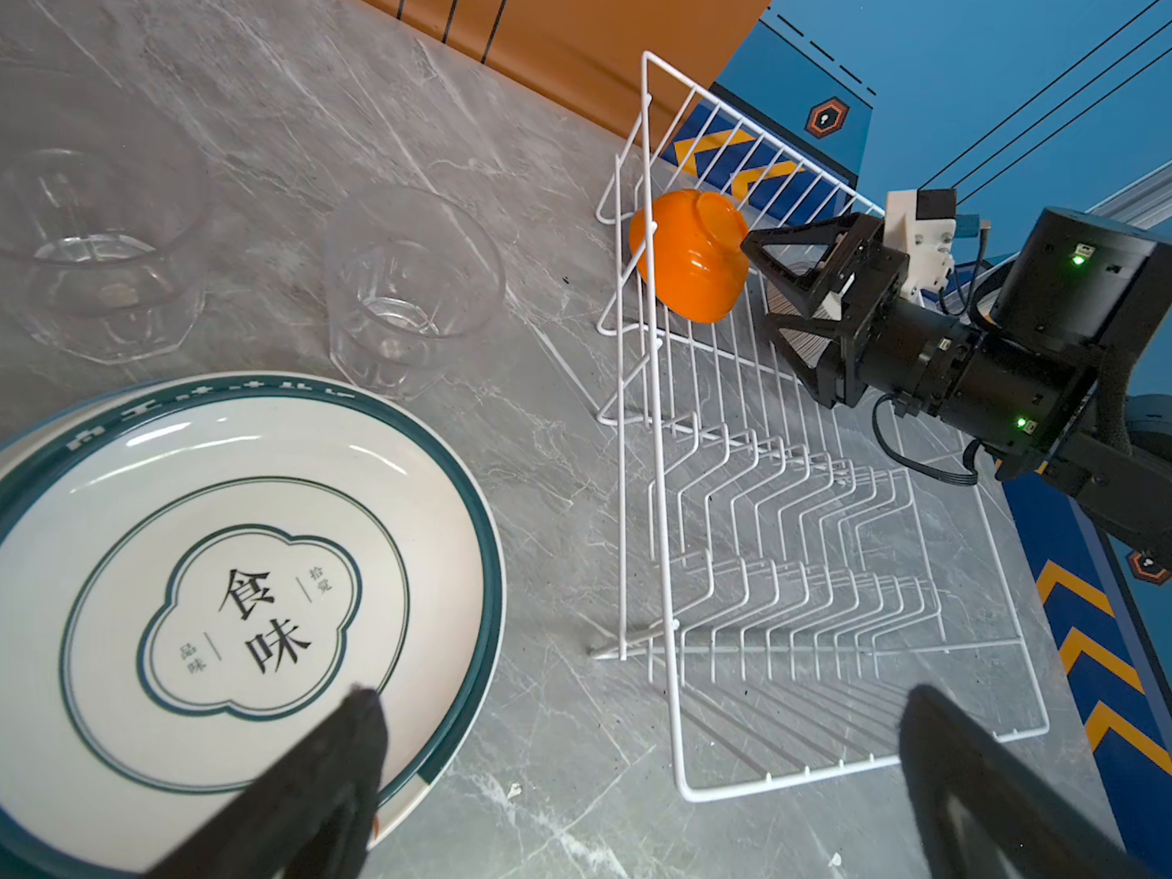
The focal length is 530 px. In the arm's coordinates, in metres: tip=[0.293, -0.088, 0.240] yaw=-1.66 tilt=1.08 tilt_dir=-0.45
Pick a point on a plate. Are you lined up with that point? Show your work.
Plate: pixel (237, 550)
Spot straight below the gripper: (387, 729)
Gap right in the picture ≈ -0.080 m
Gap up in the picture ≈ 0.064 m
Picture right, in the arm's axes = (cos(yaw), sin(yaw)) = (cos(-1.66), sin(-1.66)) = (-0.089, -0.996)
Picture up, in the arm's axes = (-sin(yaw), cos(yaw)) = (0.996, -0.089)
Move = gap right × picture right + gap up × picture up = -0.080 × (-0.089, -0.996) + 0.064 × (0.996, -0.089) = (0.071, 0.074) m
Target = tip + move = (0.293, -0.088) + (0.071, 0.074) = (0.364, -0.014) m
Distance to move = √(0.071² + 0.074²) = 0.103 m
Lined up (within 0.02 m)? 0.103 ≥ 0.02, so no
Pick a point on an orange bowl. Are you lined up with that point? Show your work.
Orange bowl: pixel (700, 224)
Spot straight below the gripper: (387, 729)
Gap right in the picture ≈ 0.146 m
Gap up in the picture ≈ 0.329 m
Picture right, in the arm's axes = (cos(yaw), sin(yaw)) = (cos(-1.66), sin(-1.66)) = (-0.089, -0.996)
Picture up, in the arm's axes = (-sin(yaw), cos(yaw)) = (0.996, -0.089)
Move = gap right × picture right + gap up × picture up = 0.146 × (-0.089, -0.996) + 0.329 × (0.996, -0.089) = (0.315, -0.175) m
Target = tip + move = (0.293, -0.088) + (0.315, -0.175) = (0.608, -0.263) m
Distance to move = √(0.315² + (-0.175)²) = 0.360 m
Lined up (within 0.02 m)? 0.360 ≥ 0.02, so no
